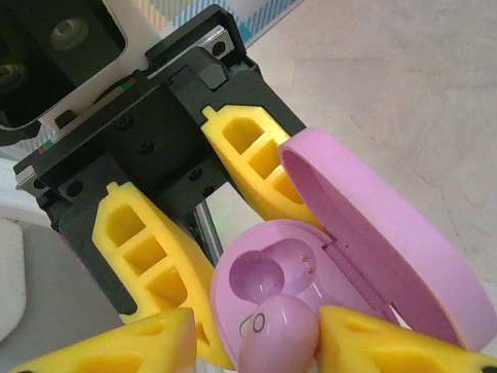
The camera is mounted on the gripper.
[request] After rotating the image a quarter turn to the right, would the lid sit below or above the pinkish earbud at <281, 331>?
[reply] below
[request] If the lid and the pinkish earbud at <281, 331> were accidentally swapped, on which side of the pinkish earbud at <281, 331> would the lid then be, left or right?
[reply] left
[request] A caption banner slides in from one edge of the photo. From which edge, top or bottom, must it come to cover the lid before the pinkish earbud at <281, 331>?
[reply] top
